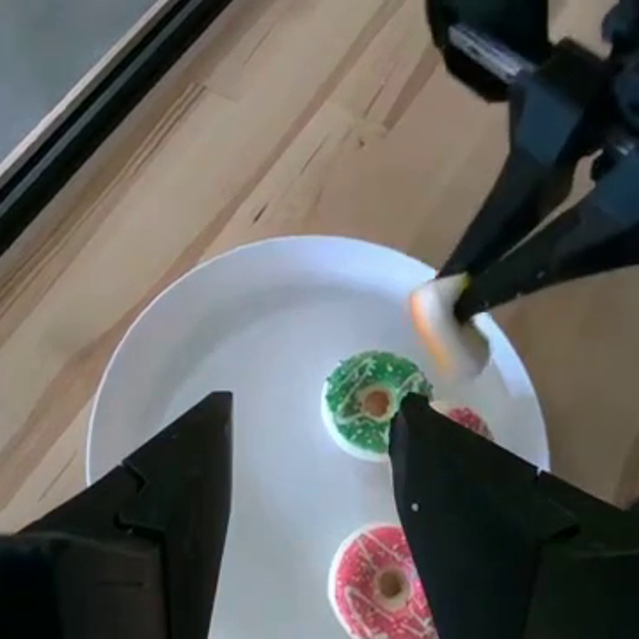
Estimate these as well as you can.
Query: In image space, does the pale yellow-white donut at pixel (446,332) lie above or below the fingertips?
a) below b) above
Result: b
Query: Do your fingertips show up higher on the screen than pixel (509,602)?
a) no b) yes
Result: b
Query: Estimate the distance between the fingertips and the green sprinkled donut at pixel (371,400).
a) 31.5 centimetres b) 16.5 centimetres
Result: b
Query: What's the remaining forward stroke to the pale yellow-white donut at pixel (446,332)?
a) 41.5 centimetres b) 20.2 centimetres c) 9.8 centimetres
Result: c
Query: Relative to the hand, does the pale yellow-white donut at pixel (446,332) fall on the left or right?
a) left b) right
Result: b
